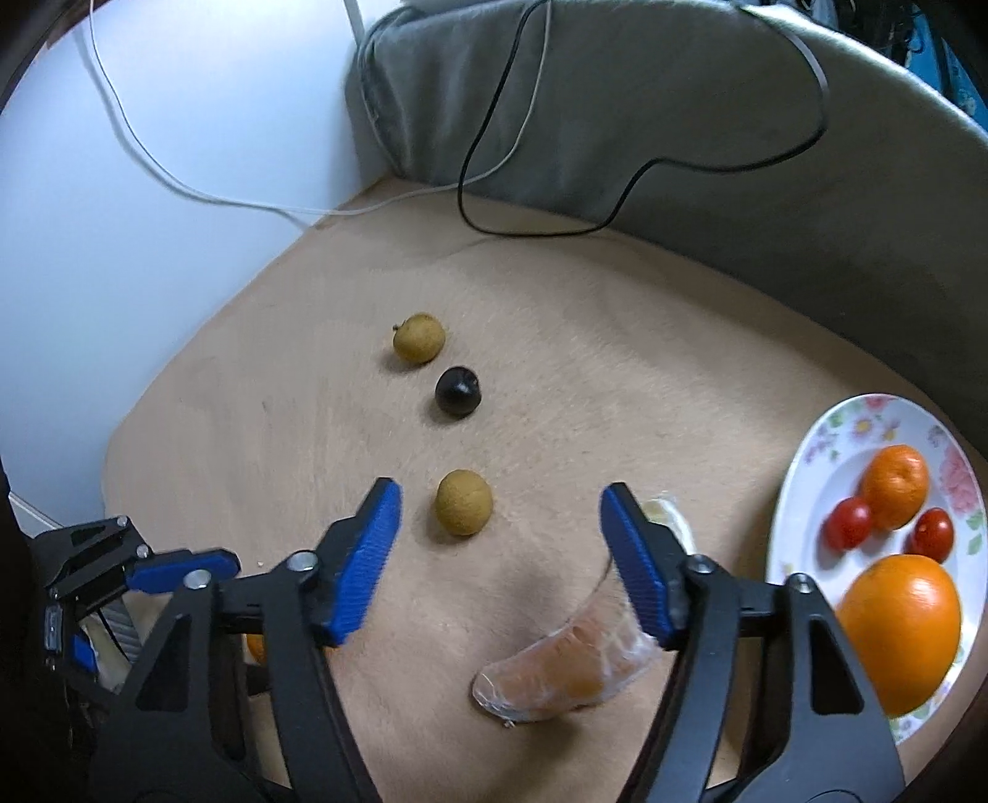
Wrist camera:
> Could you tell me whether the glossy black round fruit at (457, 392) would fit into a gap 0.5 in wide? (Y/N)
N.
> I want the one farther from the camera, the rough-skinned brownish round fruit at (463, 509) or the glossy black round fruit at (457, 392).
glossy black round fruit
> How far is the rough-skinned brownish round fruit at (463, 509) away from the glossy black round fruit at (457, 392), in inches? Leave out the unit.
2.4
